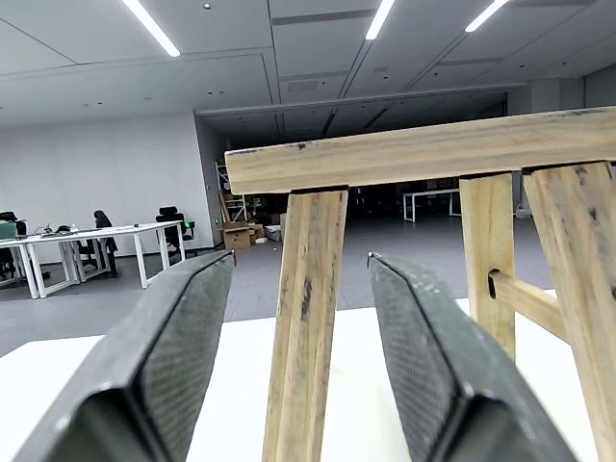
**I'd like to know which is nearer the camera: the spot at [474, 245] or the spot at [387, 164]. Tell me briefly.**
Looks like the spot at [387, 164].

**I'd like to know which is nearer the camera: the spot at [430, 320] or the spot at [268, 418]. Tell me briefly.**
Looks like the spot at [430, 320].

**How far are the spot at [387, 164] and the spot at [315, 298] from each other? In metres, please. Tell me briefly.**
Approximately 0.069 m.

